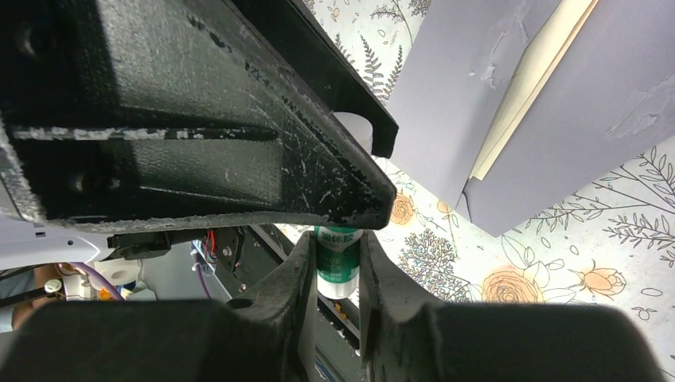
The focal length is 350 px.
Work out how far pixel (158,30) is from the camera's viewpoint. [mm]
69 millimetres

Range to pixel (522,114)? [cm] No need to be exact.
21 centimetres

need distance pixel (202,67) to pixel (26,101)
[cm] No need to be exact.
3 centimetres

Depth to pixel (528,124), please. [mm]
212 millimetres

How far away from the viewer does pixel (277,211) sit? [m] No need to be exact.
0.09 metres

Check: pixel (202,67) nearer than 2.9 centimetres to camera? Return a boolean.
False

